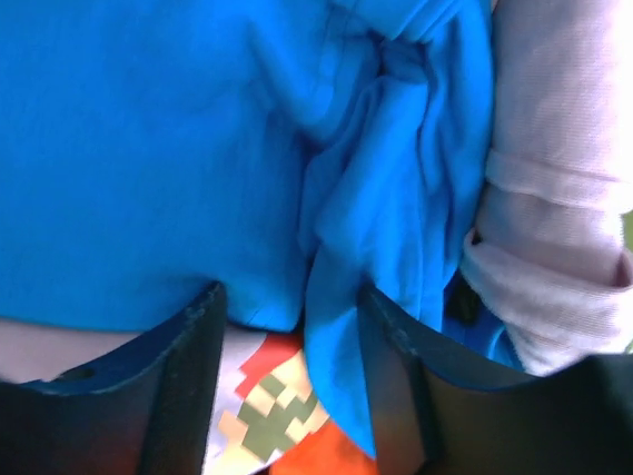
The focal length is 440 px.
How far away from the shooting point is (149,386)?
0.223ft

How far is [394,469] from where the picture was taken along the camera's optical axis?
0.095 metres

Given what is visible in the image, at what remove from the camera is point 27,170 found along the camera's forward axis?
111 millimetres

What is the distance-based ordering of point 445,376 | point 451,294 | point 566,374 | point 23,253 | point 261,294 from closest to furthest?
point 566,374, point 445,376, point 23,253, point 261,294, point 451,294

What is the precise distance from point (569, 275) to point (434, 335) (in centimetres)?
5.1

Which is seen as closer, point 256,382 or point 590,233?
point 590,233

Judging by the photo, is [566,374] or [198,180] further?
[198,180]

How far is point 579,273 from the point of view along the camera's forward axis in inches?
4.81

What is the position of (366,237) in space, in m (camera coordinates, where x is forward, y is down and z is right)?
(0.138, 0.000, 0.016)

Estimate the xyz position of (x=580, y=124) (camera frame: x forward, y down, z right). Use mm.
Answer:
(116, -30, 70)

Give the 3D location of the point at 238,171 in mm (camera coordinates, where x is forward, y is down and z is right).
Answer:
(134, -20, -24)

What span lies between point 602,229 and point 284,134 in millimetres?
94

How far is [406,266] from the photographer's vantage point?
149 millimetres

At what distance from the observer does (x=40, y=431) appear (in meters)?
0.044

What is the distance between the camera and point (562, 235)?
123 mm

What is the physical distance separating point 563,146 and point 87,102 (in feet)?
0.420

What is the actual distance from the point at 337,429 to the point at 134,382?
15.2cm

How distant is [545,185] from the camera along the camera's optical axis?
123 mm

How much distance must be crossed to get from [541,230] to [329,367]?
8.3 cm

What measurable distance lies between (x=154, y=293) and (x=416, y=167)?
92mm

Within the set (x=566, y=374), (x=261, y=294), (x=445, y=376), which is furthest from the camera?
(x=261, y=294)

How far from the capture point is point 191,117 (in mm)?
124

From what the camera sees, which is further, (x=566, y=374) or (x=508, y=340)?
(x=508, y=340)
